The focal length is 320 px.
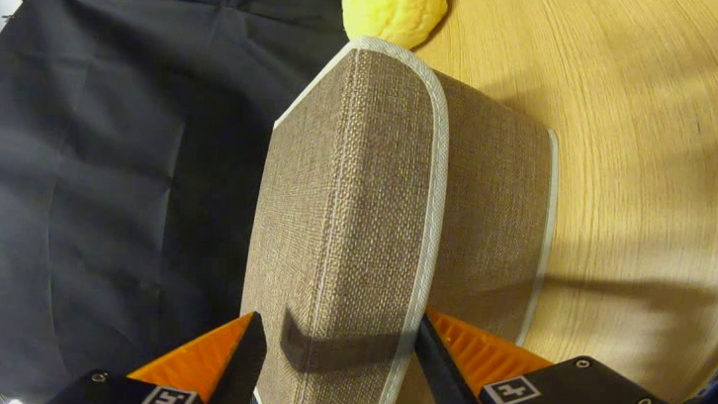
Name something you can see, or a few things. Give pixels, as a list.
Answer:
- wooden table (640, 111)

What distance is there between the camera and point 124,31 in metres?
0.695

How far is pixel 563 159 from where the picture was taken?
21.1cm

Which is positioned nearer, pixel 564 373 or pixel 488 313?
pixel 564 373

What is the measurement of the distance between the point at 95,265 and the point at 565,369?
1.072 metres

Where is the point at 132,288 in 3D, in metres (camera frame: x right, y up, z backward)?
(-0.660, -0.309, -0.760)

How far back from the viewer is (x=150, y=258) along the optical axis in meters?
0.784

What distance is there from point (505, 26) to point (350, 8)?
7.65 inches

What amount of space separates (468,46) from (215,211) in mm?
791

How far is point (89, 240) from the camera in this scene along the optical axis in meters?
0.710

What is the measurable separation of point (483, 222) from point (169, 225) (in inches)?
34.45

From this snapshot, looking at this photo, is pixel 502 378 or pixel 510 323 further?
pixel 510 323

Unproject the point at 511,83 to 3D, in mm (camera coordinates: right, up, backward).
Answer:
(145, 123, -261)

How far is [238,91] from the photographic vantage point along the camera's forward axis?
85.9 centimetres

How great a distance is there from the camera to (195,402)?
0.065 m

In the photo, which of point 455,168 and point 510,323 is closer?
point 455,168

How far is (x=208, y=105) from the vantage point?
2.726 ft

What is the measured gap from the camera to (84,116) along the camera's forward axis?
68.5 centimetres
